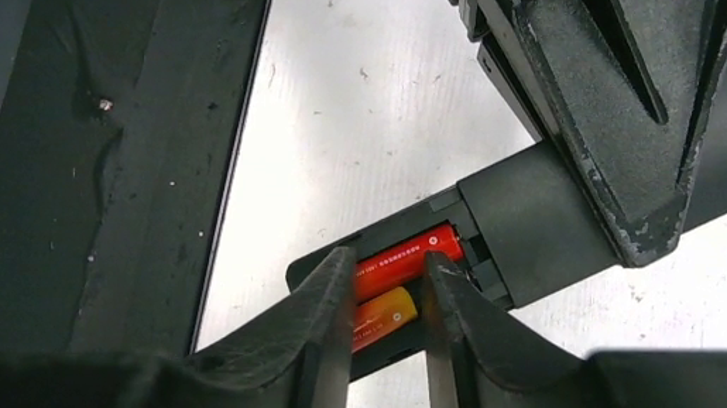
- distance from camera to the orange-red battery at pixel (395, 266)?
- approximately 0.148 m
